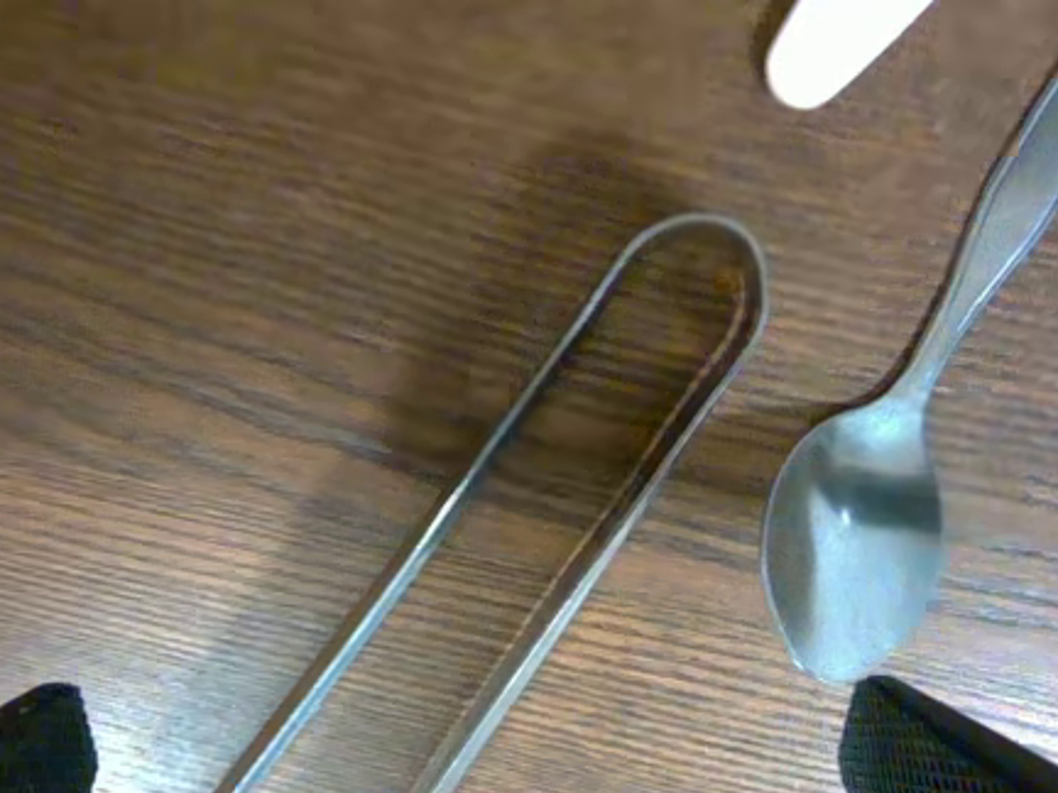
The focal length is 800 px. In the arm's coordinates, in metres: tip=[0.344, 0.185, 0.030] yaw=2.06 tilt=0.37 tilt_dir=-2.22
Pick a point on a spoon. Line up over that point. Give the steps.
Spoon: pixel (853, 515)
Spot straight below the gripper: (507, 611)
Error right in the picture ≈ 0.055 m
Error up in the picture ≈ 0.018 m
Picture right, in the arm's axes = (cos(yaw), sin(yaw)) = (cos(2.06), sin(2.06)) = (-0.470, 0.883)
Picture up, in the arm's axes = (-sin(yaw), cos(yaw)) = (-0.883, -0.470)
Move = error right · picture right + error up · picture up = 0.055 · (-0.470, 0.883) + 0.018 · (-0.883, -0.470) = (-0.042, 0.040) m
Target = tip + move = (0.344, 0.185) + (-0.042, 0.040) = (0.302, 0.225) m
Distance to move = √((-0.042)² + 0.040²) = 0.058 m
Lined up already (within 0.02 m)? 0.058 ≥ 0.02, so no
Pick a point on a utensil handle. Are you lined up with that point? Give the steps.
Utensil handle: pixel (1044, 160)
Spot straight below the gripper: (507, 611)
Error right in the picture ≈ 0.078 m
Error up in the picture ≈ 0.072 m
Picture right, in the arm's axes = (cos(yaw), sin(yaw)) = (cos(2.06), sin(2.06)) = (-0.470, 0.883)
Picture up, in the arm's axes = (-sin(yaw), cos(yaw)) = (-0.883, -0.470)
Move = error right · picture right + error up · picture up = 0.078 · (-0.470, 0.883) + 0.072 · (-0.883, -0.470) = (-0.100, 0.035) m
Target = tip + move = (0.344, 0.185) + (-0.100, 0.035) = (0.244, 0.220) m
Distance to move = √((-0.100)² + 0.035²) = 0.106 m
Lined up (within 0.02 m)? 0.106 ≥ 0.02, so no
